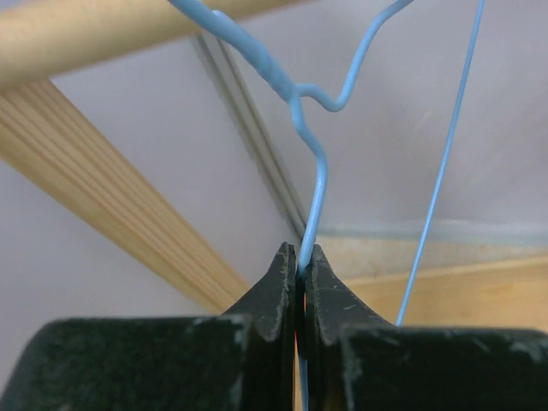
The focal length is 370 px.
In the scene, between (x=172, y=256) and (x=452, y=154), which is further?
(x=452, y=154)

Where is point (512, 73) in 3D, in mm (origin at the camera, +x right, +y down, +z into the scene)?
(285, -159, 419)

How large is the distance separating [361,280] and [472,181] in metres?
0.248

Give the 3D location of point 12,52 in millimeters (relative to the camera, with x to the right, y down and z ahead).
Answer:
(-113, -66, 168)

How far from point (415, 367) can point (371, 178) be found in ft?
2.030

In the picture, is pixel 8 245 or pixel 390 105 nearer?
pixel 8 245

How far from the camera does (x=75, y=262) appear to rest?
33.9cm

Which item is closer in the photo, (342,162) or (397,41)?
(397,41)

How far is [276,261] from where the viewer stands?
0.396ft

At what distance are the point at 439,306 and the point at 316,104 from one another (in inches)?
14.52

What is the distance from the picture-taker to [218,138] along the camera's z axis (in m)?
0.537

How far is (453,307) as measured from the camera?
0.559 metres

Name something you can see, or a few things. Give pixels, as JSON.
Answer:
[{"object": "light blue hanger", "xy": [271, 74]}, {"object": "wooden rail", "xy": [62, 42]}]

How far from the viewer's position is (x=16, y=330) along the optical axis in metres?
0.296

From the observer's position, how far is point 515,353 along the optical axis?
0.030 meters

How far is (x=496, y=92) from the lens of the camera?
0.443 m

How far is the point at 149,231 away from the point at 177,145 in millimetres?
217

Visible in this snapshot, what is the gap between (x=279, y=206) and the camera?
2.302ft
